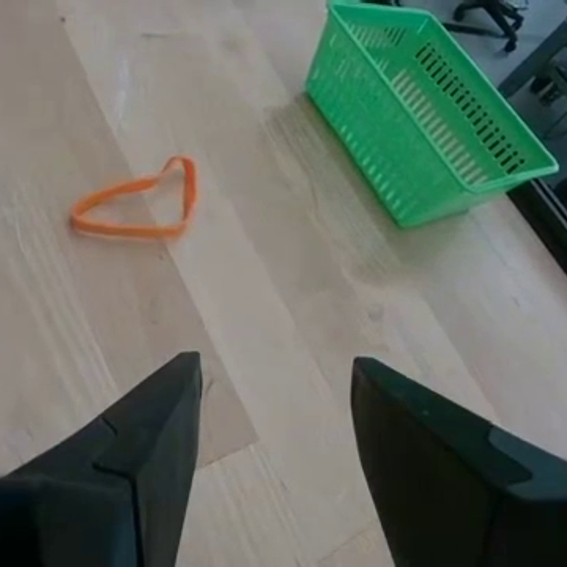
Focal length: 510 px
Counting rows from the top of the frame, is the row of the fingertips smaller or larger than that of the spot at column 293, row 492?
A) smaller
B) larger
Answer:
A
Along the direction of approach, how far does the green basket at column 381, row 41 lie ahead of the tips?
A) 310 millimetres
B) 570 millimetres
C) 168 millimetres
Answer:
A
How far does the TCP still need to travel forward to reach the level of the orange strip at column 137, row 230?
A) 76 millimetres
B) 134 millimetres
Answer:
B
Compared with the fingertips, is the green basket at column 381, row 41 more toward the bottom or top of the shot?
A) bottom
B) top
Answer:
B
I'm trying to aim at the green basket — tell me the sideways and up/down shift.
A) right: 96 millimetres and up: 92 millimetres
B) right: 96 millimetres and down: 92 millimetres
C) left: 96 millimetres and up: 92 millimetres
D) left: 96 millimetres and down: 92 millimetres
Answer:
A
